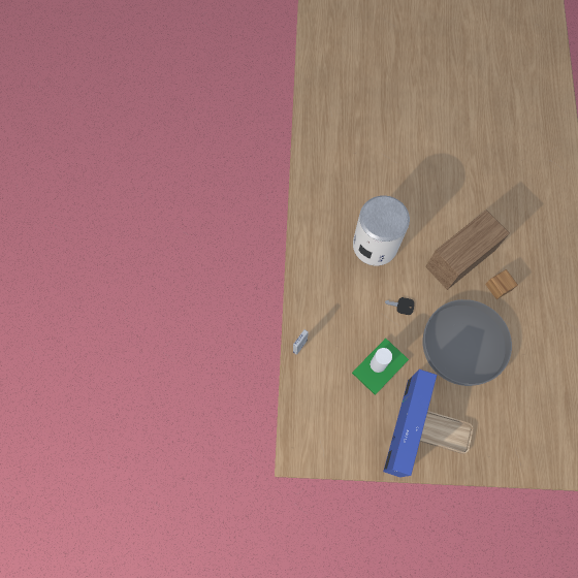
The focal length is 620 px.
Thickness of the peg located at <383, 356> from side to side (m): 0.024 meters
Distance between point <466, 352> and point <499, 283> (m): 0.119 meters
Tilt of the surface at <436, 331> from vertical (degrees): 90°
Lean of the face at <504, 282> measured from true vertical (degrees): 90°
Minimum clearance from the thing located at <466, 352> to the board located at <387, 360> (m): 0.027 meters
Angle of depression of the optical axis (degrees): 72°
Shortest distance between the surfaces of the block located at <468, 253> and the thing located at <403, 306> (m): 0.055 meters
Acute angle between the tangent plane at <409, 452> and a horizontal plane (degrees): 0°
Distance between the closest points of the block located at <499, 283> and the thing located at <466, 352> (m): 0.026 meters
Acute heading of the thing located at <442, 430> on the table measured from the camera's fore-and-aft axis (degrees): 73°
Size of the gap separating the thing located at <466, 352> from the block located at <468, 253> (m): 0.024 meters
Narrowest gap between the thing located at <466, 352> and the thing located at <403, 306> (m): 0.027 meters
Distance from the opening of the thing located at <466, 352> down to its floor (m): 0.019 meters
